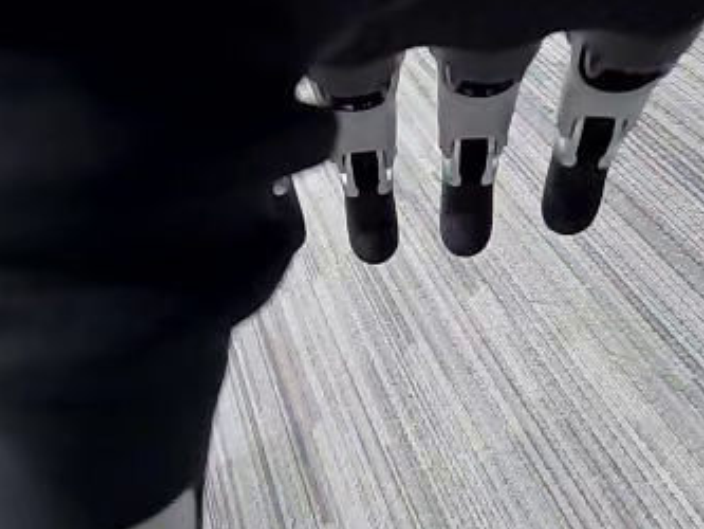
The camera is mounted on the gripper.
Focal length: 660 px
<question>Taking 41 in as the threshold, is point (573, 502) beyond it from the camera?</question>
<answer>no</answer>
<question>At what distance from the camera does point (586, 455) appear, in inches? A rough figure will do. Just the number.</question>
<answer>23</answer>
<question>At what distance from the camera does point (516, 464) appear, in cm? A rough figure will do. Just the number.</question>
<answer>62</answer>
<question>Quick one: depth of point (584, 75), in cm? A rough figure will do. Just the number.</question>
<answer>13</answer>
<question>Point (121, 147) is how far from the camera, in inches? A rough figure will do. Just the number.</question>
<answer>2</answer>
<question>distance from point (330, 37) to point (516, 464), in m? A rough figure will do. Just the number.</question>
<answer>0.62</answer>
